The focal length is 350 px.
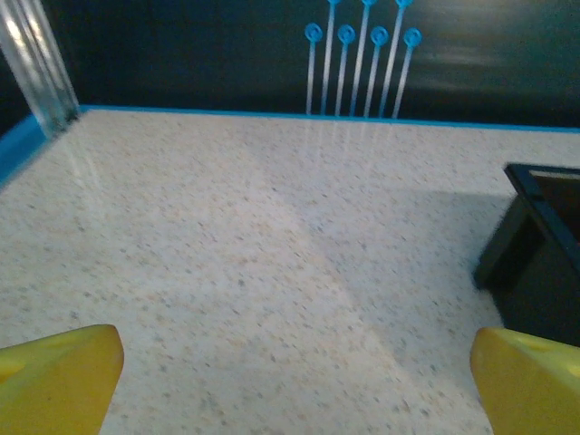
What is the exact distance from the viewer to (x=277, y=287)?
23.5cm

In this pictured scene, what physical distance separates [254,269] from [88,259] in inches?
4.64

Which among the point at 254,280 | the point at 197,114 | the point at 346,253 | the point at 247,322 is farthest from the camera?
the point at 197,114

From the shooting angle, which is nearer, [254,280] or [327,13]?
[254,280]

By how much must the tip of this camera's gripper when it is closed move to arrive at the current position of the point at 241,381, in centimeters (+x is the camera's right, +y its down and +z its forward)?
(-2.7, 5.4, 9.5)

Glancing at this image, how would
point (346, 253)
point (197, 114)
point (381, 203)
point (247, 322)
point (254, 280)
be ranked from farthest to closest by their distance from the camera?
point (197, 114) > point (381, 203) > point (346, 253) > point (254, 280) > point (247, 322)

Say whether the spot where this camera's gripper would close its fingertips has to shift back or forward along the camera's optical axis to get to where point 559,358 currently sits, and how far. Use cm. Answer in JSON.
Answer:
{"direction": "back", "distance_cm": 2.2}

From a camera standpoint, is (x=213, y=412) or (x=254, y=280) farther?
(x=254, y=280)

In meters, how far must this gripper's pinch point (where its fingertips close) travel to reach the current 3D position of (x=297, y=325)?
0.125

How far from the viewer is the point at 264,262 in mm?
251

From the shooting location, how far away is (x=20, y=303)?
22.0cm

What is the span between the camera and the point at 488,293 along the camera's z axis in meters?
0.236

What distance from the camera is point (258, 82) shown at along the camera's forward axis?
1.416 ft

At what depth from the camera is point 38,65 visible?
0.399 m

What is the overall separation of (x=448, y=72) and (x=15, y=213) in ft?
1.517

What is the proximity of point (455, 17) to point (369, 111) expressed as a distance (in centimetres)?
13.3

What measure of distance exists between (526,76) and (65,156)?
518 millimetres

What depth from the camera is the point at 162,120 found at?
1.339 feet

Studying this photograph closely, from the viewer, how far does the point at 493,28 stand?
383 millimetres

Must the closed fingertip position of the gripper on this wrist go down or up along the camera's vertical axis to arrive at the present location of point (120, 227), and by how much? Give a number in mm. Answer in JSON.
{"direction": "up", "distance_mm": 26}

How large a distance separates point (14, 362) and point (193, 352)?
0.451 ft

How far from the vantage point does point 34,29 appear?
385mm

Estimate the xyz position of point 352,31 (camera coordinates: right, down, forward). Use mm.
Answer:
(70, -207, 391)

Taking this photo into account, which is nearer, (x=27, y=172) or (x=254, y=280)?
(x=254, y=280)

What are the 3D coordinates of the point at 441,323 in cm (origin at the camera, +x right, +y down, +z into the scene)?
(9.5, 6.6, 21.9)

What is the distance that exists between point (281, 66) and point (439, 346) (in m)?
0.347

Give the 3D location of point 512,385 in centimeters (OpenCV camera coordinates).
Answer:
(4.9, 3.7, 7.6)
